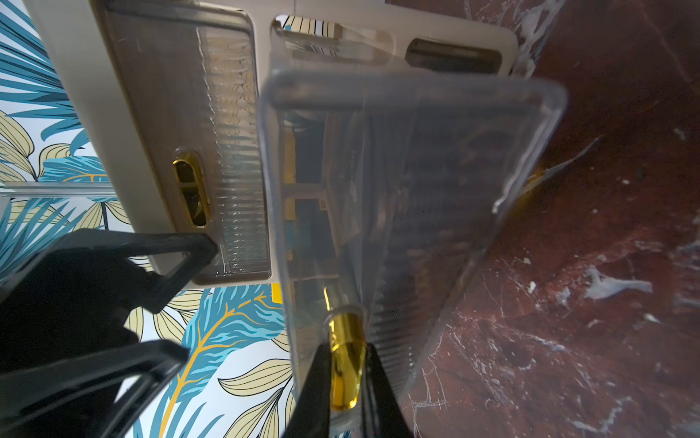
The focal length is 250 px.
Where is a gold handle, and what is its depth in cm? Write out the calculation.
Pixel: (344, 380)
Edge pixels: (332, 362), (364, 361)
Size in the image = sqrt((364 - 332)**2 + (362 - 361)**2) = 32 px
Physical size ~ 1.1 cm
Distance = focal length * physical size / size in the image = 250 * 1.1 / 32 = 8.6 cm
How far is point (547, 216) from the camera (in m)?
0.146
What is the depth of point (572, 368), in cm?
13.4
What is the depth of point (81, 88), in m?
0.120
